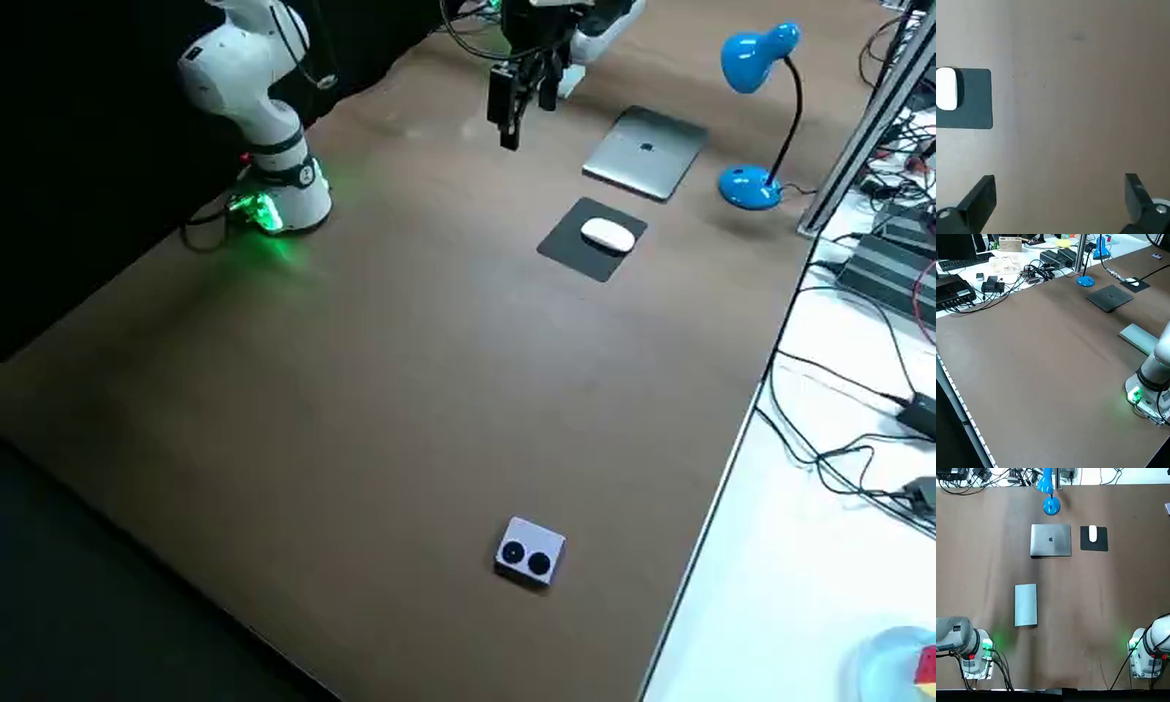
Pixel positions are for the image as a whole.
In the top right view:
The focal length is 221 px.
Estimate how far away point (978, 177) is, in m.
0.619
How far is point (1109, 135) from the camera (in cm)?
59.3
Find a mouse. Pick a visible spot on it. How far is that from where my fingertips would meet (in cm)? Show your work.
Where the fingertips would meet: pixel (1062, 175), depth ~ 15.6 cm
Mouse: pixel (946, 88), depth ~ 57.2 cm
Forward = object depth - fingertip depth = 57.2 - 15.6 = 41.6 cm
Right of the fingertips ~ -32.6 cm
Down from the fingertips ~ -8.2 cm
Total distance = sqrt(forward**2 + right**2 + down**2) = sqrt(41.6**2 + (-32.6)**2 + (-8.2)**2) = 53.5 cm
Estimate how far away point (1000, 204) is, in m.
0.628
